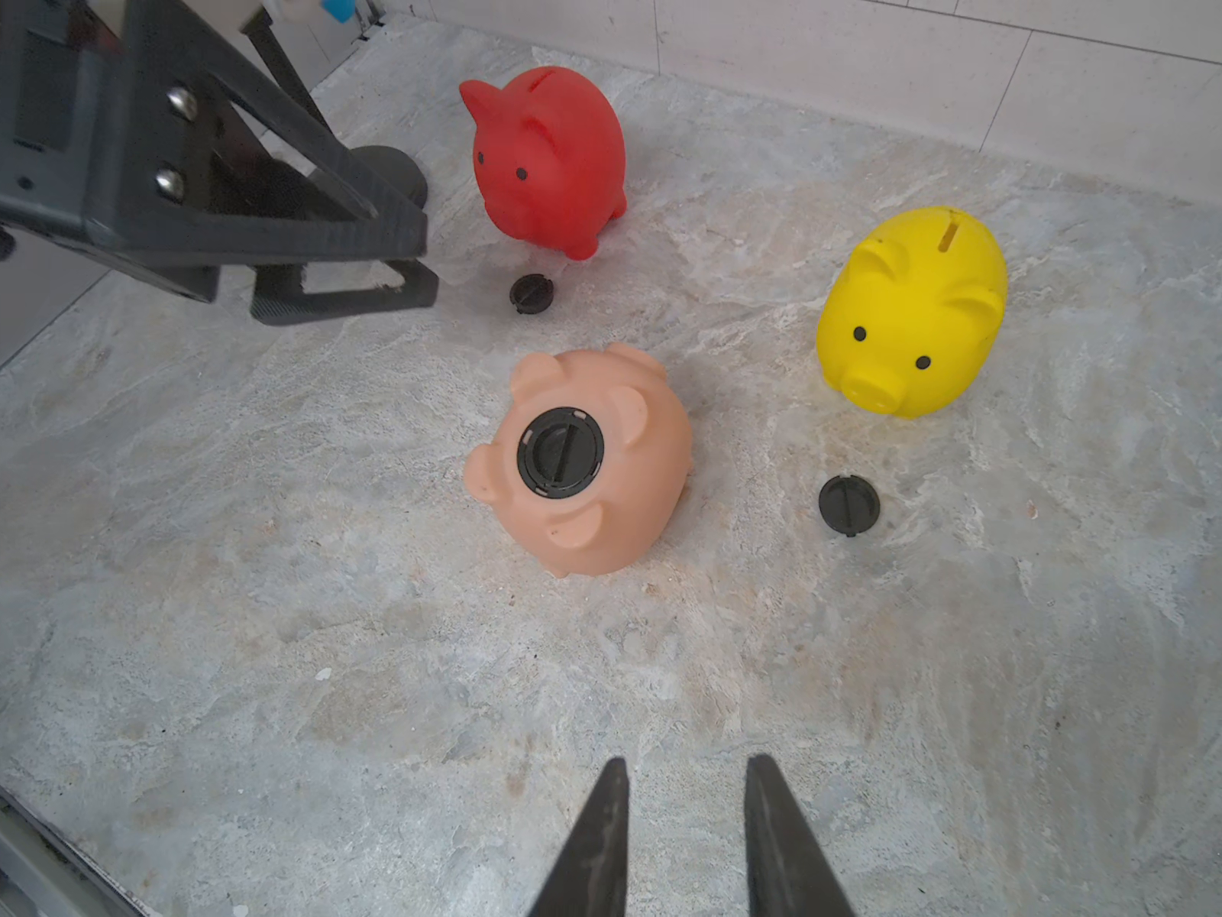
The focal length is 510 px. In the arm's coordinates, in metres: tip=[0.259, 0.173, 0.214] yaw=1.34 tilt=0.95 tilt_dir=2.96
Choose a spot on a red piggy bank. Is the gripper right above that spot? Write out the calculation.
Red piggy bank: at (549, 131)
Going straight down, the gripper lands at: (714, 777)
Offset right in the picture ~ -0.103 m
Offset up in the picture ~ 0.359 m
Picture right, in the arm's axes = (cos(yaw), sin(yaw)) = (cos(1.34), sin(1.34)) = (0.229, 0.973)
Picture up, in the arm's axes = (-sin(yaw), cos(yaw)) = (-0.973, 0.229)
Move = offset right * picture right + offset up * picture up = -0.103 * (0.229, 0.973) + 0.359 * (-0.973, 0.229) = (-0.373, -0.018) m
Target = tip + move = (0.259, 0.173) + (-0.373, -0.018) = (-0.114, 0.155) m
Distance to move = sqrt((-0.373)**2 + (-0.018)**2) = 0.373 m
Lined up (within 0.02 m)? 0.373 >= 0.02, so no
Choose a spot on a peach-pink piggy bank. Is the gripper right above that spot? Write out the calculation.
Peach-pink piggy bank: at (580, 475)
Going straight down, the gripper lands at: (714, 777)
Offset right in the picture ~ -0.061 m
Offset up in the picture ~ 0.118 m
Picture right, in the arm's axes = (cos(yaw), sin(yaw)) = (cos(1.34), sin(1.34)) = (0.229, 0.973)
Picture up, in the arm's axes = (-sin(yaw), cos(yaw)) = (-0.973, 0.229)
Move = offset right * picture right + offset up * picture up = -0.061 * (0.229, 0.973) + 0.118 * (-0.973, 0.229) = (-0.129, -0.032) m
Target = tip + move = (0.259, 0.173) + (-0.129, -0.032) = (0.130, 0.141) m
Distance to move = sqrt((-0.129)**2 + (-0.032)**2) = 0.133 m
Lined up (within 0.02 m)? 0.133 >= 0.02, so no
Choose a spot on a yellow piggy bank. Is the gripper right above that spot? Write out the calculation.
Yellow piggy bank: at (916, 300)
Going straight down, the gripper lands at: (714, 777)
Offset right in the picture ~ 0.112 m
Offset up in the picture ~ 0.208 m
Picture right, in the arm's axes = (cos(yaw), sin(yaw)) = (cos(1.34), sin(1.34)) = (0.229, 0.973)
Picture up, in the arm's axes = (-sin(yaw), cos(yaw)) = (-0.973, 0.229)
Move = offset right * picture right + offset up * picture up = 0.112 * (0.229, 0.973) + 0.208 * (-0.973, 0.229) = (-0.177, 0.157) m
Target = tip + move = (0.259, 0.173) + (-0.177, 0.157) = (0.082, 0.330) m
Distance to move = sqrt((-0.177)**2 + 0.157**2) = 0.237 m
Lined up (within 0.02 m)? 0.237 >= 0.02, so no
